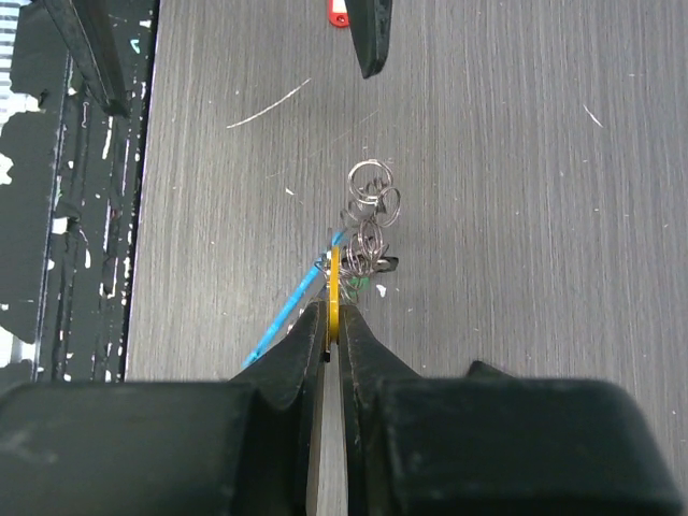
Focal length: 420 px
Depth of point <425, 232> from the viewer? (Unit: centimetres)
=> around 34.1 centimetres
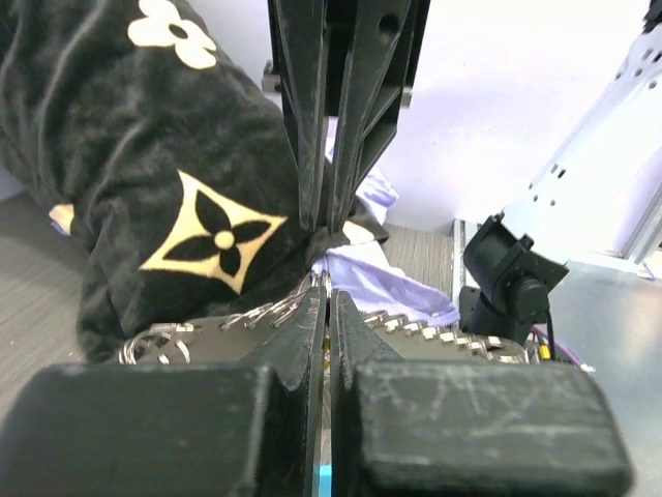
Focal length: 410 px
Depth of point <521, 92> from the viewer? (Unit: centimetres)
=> around 60.8 centimetres
